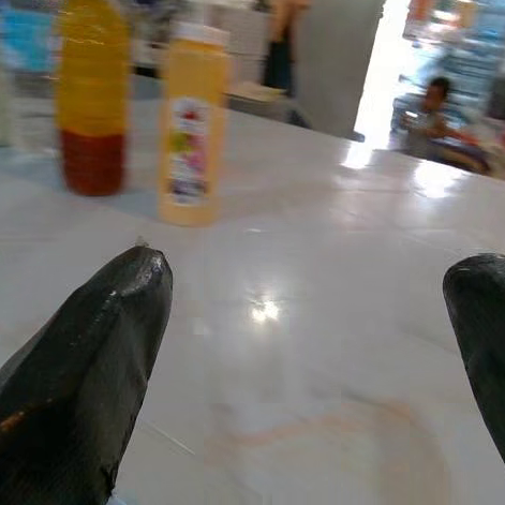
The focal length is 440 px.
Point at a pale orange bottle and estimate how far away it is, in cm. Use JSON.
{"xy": [191, 125], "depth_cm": 34.7}
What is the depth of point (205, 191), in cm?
38.0
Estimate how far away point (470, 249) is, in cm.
45.4
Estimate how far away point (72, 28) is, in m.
0.353
